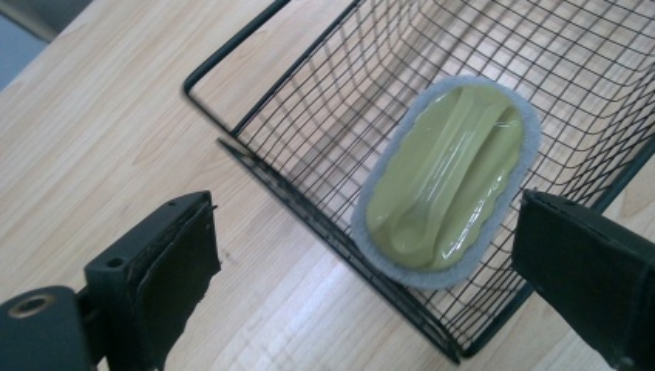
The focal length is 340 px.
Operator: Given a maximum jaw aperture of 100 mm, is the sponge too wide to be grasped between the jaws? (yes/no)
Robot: no
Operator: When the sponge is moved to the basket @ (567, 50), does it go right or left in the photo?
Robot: right
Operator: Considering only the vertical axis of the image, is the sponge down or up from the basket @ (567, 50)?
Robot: down
